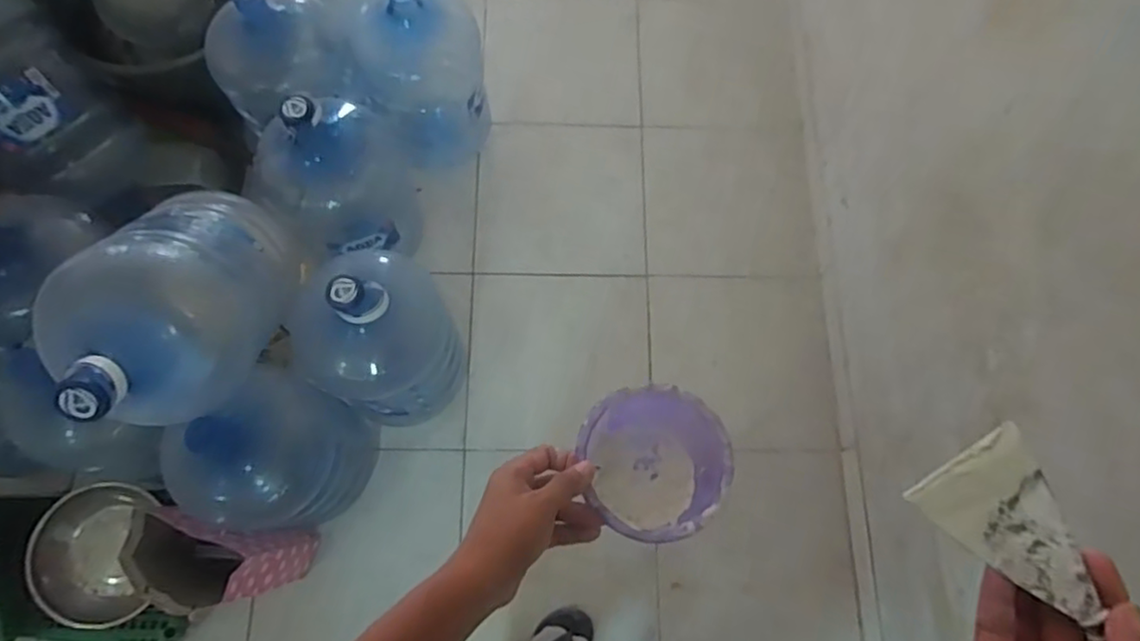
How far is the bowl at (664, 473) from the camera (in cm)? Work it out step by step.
Endpoints: (574, 455), (733, 455)
Physical size ≈ 13.7 cm
Size in the image = 733 - 574 = 159 px
Focal length ≈ 680 px
Distance from the camera = focal length · physical size / size in the image = 680 · 13.7 / 159 = 58.6 cm
